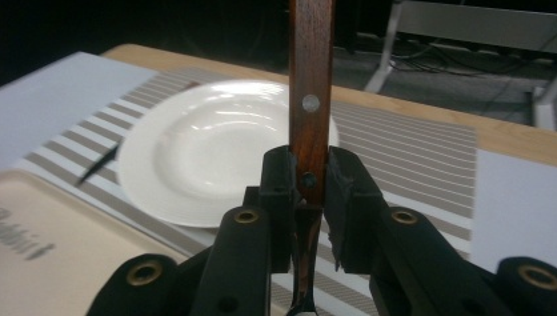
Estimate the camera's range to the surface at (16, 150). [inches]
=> 13
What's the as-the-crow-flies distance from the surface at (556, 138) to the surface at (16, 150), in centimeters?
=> 64
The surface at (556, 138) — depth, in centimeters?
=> 34
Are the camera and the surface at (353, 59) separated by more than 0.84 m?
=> Yes.
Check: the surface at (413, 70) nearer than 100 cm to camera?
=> No.
